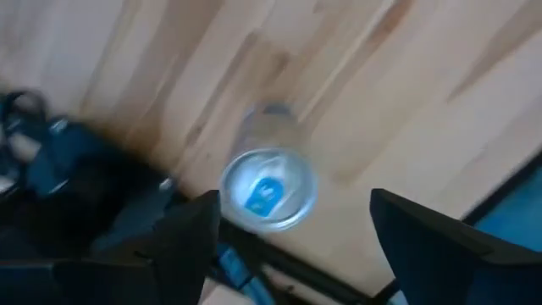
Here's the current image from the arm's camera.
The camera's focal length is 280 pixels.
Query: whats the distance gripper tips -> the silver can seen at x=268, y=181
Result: 4 centimetres.
